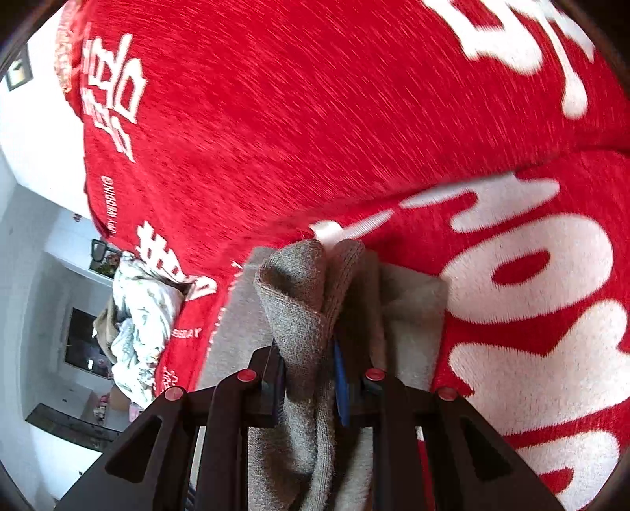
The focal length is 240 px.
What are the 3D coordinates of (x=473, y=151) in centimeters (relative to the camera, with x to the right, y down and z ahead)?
(10.9, -7.7, 11.9)

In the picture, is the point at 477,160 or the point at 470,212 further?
the point at 470,212

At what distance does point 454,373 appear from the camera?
0.116 meters

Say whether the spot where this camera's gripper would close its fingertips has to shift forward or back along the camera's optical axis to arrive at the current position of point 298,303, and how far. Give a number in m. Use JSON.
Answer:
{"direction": "back", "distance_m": 0.028}

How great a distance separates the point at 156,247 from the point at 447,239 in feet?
2.282

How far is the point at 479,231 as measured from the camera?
14.5 cm

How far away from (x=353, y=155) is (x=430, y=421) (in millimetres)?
158

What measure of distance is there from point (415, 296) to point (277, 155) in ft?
0.478

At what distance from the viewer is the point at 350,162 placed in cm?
15.8

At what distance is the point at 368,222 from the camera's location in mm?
246

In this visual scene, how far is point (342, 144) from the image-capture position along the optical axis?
149 mm

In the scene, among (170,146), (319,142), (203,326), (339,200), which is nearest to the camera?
(319,142)

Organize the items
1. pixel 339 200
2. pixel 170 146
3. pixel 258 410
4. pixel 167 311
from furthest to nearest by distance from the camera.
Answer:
pixel 167 311, pixel 170 146, pixel 339 200, pixel 258 410

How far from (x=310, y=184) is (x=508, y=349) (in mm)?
183

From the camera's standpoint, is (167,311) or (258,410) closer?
(258,410)

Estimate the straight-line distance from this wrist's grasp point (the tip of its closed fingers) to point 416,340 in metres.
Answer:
0.065

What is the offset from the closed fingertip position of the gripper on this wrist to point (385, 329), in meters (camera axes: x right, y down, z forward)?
(0.046, 0.002, 0.011)

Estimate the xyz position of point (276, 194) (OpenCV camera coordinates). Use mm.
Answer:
(-29, -66, 209)

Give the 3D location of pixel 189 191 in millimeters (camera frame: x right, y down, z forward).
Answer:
(-151, -98, 270)

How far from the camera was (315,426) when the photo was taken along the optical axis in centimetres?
9.7

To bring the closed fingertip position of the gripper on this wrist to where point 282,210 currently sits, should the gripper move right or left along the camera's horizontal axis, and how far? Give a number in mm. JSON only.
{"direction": "left", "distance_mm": 26}

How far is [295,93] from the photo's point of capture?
0.433ft

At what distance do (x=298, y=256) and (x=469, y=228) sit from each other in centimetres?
13.5

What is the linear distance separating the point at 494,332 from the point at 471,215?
9.5 centimetres

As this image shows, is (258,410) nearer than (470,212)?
Yes

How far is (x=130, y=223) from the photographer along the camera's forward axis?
580 millimetres

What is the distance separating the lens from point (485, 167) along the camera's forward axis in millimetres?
129
